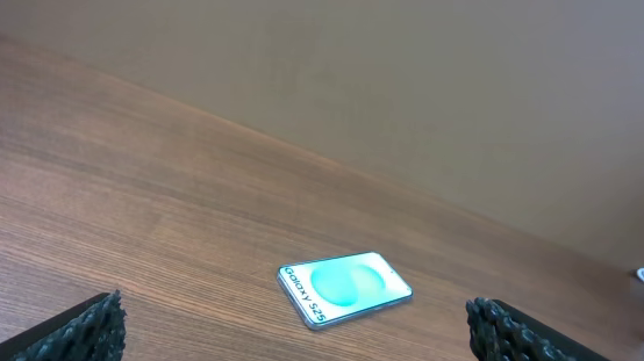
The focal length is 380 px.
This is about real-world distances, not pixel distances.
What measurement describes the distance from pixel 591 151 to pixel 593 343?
0.32 metres

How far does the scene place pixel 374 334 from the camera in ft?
1.13

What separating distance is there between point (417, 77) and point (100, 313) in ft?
1.84

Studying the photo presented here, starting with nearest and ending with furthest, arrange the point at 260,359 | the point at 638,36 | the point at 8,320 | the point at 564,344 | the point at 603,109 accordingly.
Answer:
the point at 564,344, the point at 8,320, the point at 260,359, the point at 638,36, the point at 603,109

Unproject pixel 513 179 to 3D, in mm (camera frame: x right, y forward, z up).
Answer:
(333, 670, 2)

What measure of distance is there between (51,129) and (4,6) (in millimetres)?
269

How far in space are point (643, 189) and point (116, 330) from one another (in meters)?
0.87

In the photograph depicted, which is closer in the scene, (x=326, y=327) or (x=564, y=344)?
(x=564, y=344)

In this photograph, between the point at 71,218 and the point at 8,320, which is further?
the point at 71,218

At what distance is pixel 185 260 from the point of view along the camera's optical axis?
1.055 feet

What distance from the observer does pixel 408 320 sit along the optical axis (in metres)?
0.38

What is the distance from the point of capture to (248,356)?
0.894ft

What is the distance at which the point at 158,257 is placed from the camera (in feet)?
1.03

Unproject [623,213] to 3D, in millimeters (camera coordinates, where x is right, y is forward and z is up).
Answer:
(559, 716, -60)

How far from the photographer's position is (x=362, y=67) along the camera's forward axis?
1.849 feet

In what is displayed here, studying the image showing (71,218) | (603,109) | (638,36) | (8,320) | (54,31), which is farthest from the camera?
(603,109)

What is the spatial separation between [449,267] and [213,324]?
0.33 m

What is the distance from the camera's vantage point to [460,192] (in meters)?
0.68

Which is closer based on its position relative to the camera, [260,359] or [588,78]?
[260,359]

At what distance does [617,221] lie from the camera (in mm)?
725

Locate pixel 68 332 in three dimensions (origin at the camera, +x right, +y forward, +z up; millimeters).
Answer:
(-49, 70, -30)

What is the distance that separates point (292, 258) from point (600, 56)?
54.6 centimetres

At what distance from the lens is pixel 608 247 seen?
756 mm
